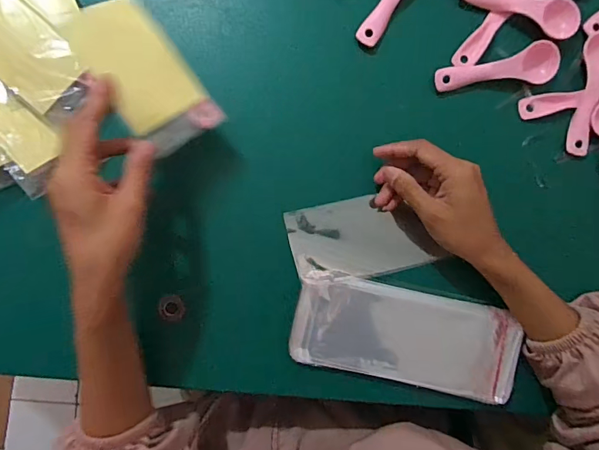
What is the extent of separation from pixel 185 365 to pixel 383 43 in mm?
346

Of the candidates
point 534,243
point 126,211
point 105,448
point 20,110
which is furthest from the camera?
point 534,243

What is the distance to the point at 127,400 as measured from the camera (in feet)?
1.08

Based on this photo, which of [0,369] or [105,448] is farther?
[0,369]

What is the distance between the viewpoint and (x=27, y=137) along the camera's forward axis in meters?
0.36

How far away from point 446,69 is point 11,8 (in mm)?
368

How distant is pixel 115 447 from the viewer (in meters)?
0.33

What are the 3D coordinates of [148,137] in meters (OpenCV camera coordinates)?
(-0.111, -0.064, 0.317)

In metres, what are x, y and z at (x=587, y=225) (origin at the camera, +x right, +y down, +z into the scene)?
(0.273, 0.000, 0.386)

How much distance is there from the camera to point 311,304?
367mm

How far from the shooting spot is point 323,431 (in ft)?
1.40

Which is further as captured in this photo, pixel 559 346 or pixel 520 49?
pixel 520 49

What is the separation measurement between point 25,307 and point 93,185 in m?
0.20

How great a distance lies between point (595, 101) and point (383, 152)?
20.7cm

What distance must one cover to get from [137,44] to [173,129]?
66 millimetres

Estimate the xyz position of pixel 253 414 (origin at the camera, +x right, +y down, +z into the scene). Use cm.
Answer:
(-4.9, 20.5, 45.7)

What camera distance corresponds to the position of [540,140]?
15.09 inches

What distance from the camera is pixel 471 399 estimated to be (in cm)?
36.7

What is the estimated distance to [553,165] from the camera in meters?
0.38

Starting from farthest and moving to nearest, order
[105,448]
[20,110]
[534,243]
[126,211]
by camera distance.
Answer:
[534,243] > [20,110] > [105,448] > [126,211]

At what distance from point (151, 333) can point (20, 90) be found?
0.23 meters

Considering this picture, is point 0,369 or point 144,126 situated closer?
point 144,126

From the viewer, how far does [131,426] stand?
0.33 m
